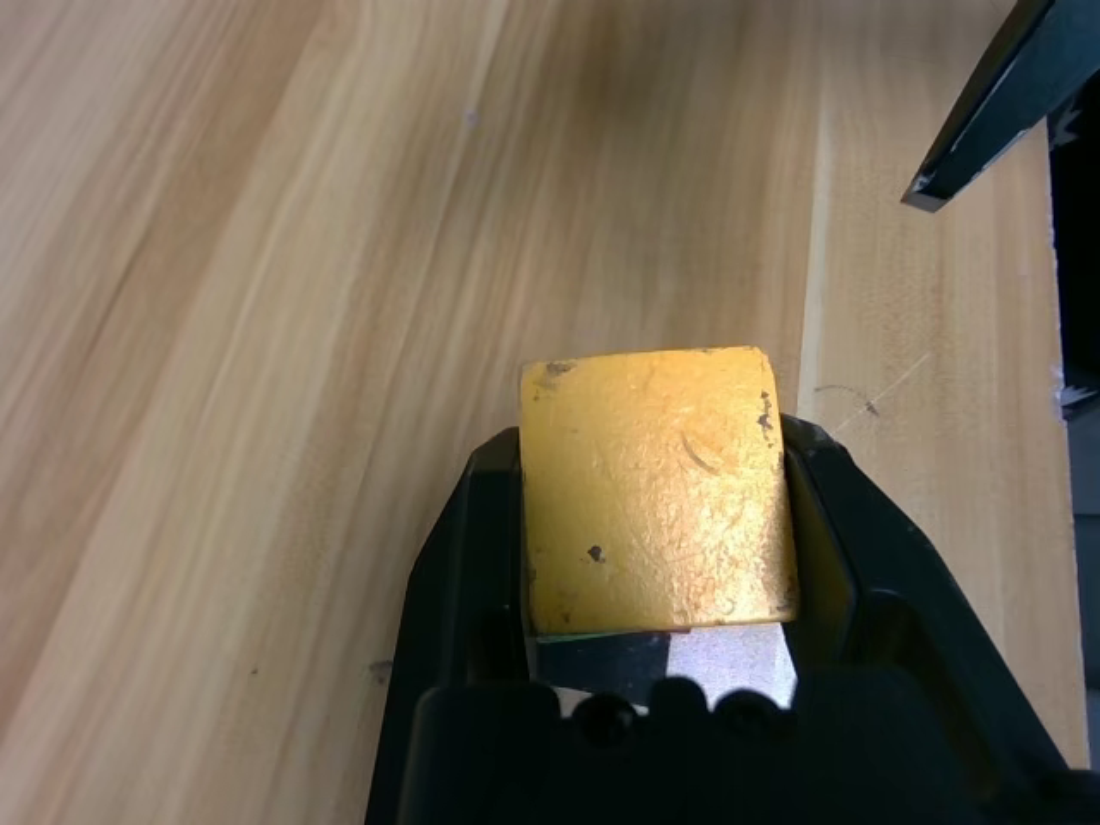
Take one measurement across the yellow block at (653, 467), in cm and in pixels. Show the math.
Physical size ≈ 4.4 cm
Opposite edges: (645, 354), (666, 628)
Apparent size = √((666 - 645)² + (628 - 354)²) = 275 px
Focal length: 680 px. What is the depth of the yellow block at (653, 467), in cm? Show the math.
Distance = focal length × physical size / apparent size = 680 × 4.4 / 275 = 10.9 cm
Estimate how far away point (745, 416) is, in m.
0.111
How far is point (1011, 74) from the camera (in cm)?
8.2
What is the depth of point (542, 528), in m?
0.109
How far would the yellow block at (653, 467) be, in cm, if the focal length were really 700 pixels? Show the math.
Distance = focal length × physical size / apparent size = 700 × 4.4 / 275 = 11.2 cm
